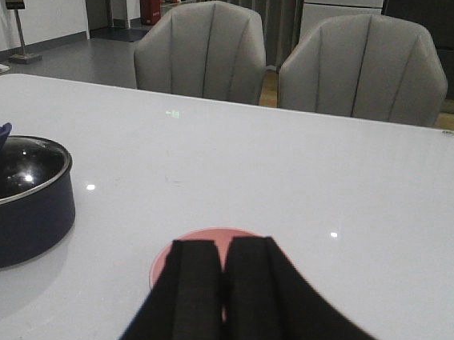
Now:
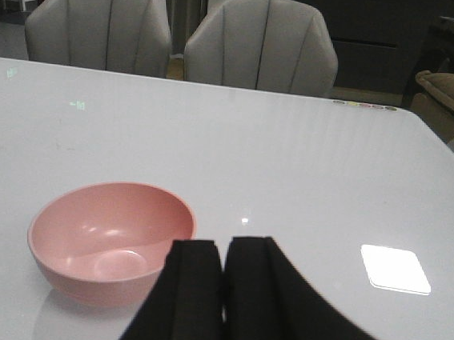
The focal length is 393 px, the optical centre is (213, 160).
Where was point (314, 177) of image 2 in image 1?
[419, 223]
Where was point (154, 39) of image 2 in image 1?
[249, 63]
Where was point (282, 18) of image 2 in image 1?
[383, 37]
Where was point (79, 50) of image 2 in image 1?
[180, 73]
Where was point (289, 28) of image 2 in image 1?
[391, 48]
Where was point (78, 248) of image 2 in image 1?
hidden
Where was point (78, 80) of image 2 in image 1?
[181, 109]
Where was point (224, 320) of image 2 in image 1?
on the gripper
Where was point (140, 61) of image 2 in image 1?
[235, 83]
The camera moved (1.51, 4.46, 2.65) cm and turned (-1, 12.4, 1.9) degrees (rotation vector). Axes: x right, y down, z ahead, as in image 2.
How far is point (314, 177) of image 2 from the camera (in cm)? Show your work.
Match in image 1: (419, 223)
Lens distortion: small
Without the rotation = (419, 223) rotated by (1, -12.4, -1.9) degrees = (322, 206)
Parallax in y = 206 - 177 = 29 px
Pixels from centre = 206 - 160 = 46 px
Depth = (focal length · move down - pixels from centre · move ahead) / parallax = (393 · 4.46 - 46 · 2.65) / 29 = (1752.78 - 121.9) / 29 = 1630.88 / 29 = 56.2 cm
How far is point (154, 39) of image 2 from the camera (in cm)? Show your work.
Match in image 1: (249, 63)
Lens distortion: small
Without the rotation = (249, 63) rotated by (1, -12.4, -1.9) degrees = (160, 55)
Parallax in y = 55 - 39 = 16 px
Pixels from centre = 55 - 160 = -105 px
Depth = (focal length · move down - pixels from centre · move ahead) / parallax = (393 · 4.46 - (-105) · 2.65) / 16 = (1752.78 - (-278.25)) / 16 = 2031.03 / 16 = 126.9 cm
